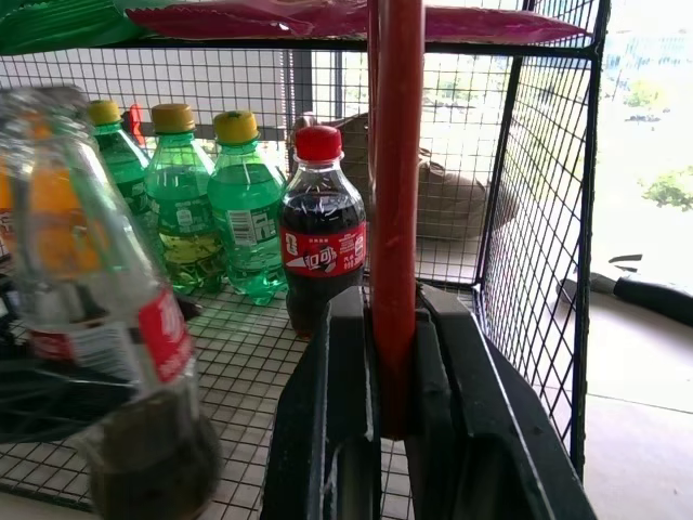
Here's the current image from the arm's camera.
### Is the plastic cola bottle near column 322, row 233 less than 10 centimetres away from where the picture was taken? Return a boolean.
False

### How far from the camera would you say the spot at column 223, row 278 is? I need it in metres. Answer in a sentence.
The camera is separated from the spot at column 223, row 278 by 0.384 metres.

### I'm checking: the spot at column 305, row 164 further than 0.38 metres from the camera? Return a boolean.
False

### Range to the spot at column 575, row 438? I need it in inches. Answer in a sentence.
The spot at column 575, row 438 has a depth from the camera of 4.8 inches.

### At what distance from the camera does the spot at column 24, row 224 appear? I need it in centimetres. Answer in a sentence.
The spot at column 24, row 224 is at a depth of 13.8 centimetres.

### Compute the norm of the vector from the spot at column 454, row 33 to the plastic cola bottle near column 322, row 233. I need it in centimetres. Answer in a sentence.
The estimated distance from the plastic cola bottle near column 322, row 233 to the spot at column 454, row 33 is 15.5 centimetres.

